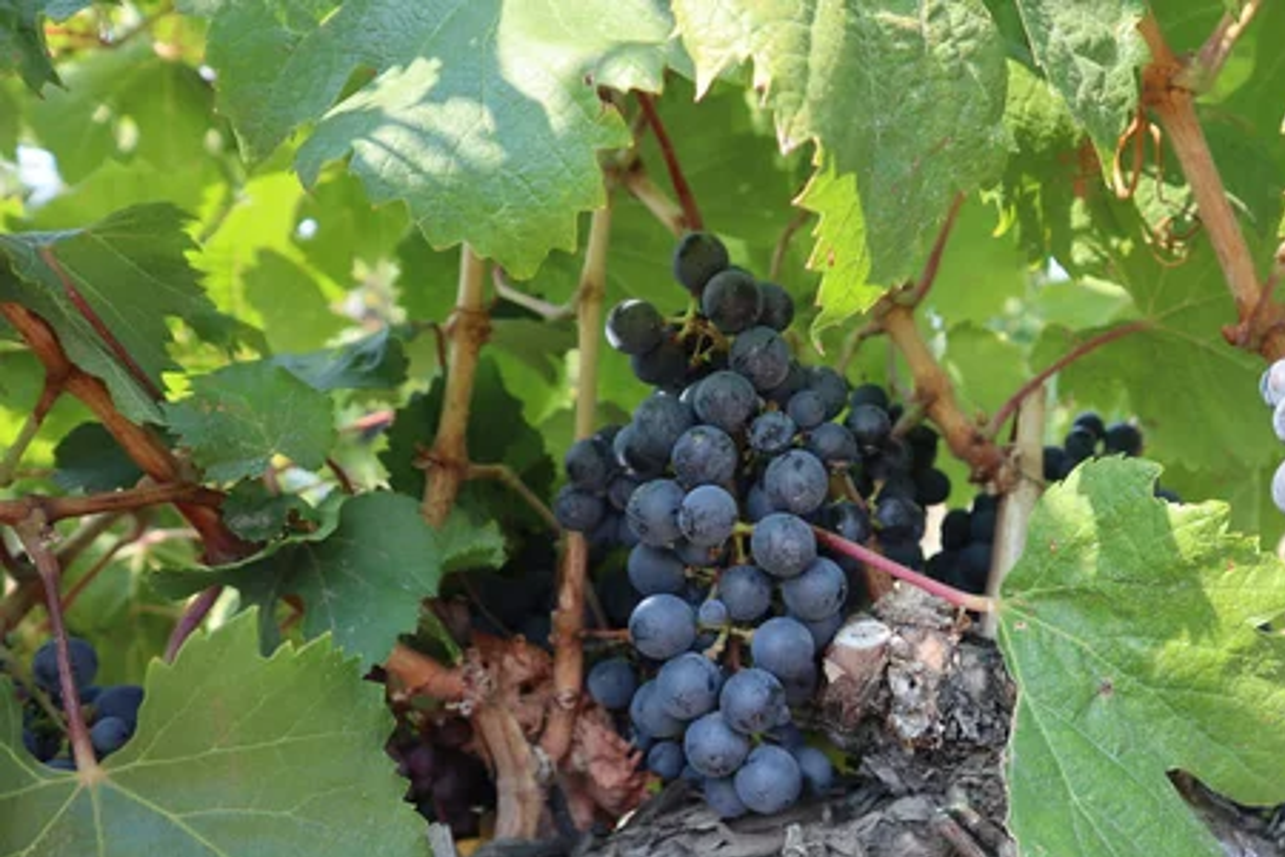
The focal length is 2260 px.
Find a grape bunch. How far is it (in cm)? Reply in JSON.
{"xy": [738, 532], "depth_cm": 52.0}
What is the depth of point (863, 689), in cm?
51.0
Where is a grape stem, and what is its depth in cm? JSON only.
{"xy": [1272, 347], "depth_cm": 55.7}
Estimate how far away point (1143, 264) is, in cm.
59.9
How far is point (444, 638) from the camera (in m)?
0.550
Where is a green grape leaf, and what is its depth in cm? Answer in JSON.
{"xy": [1109, 758], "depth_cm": 48.4}
